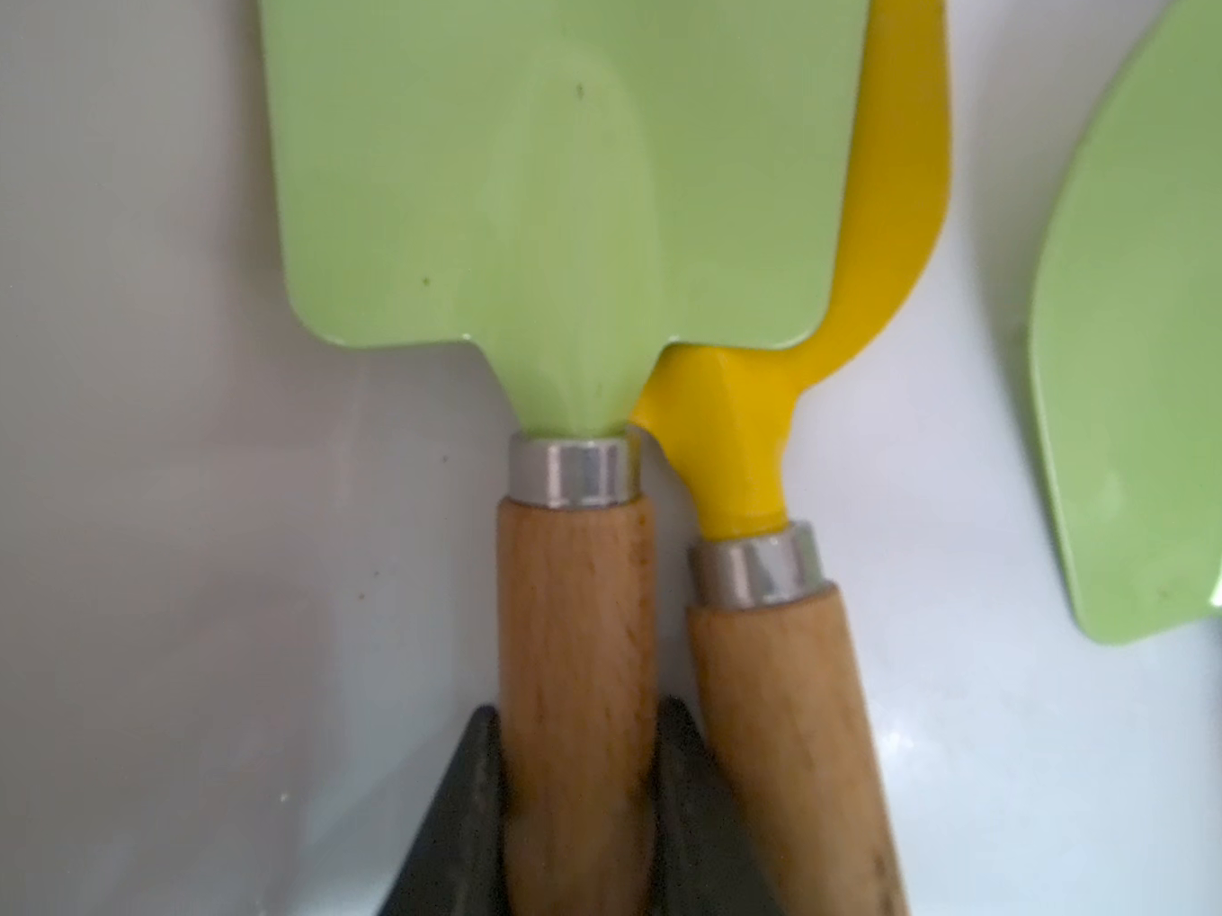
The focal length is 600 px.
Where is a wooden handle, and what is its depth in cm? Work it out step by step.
Pixel: (778, 671)
Edge pixels: (726, 776), (873, 746)
Size in the image = √((873 - 726)² + (776 - 746)²) = 150 px
Physical size ≈ 1.9 cm
Depth = focal length × physical size / size in the image = 600 × 1.9 / 150 = 7.6 cm
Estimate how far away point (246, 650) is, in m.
0.091
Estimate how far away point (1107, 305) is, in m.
0.084
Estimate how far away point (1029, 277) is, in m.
0.095
